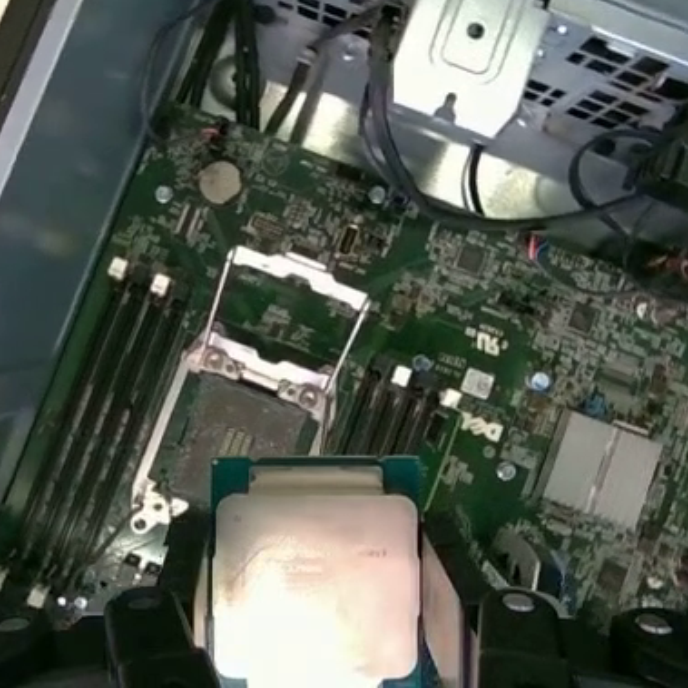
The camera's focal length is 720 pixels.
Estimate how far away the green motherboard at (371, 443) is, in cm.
33.1
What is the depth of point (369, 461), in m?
0.16
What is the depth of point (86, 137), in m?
0.26
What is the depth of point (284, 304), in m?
0.34
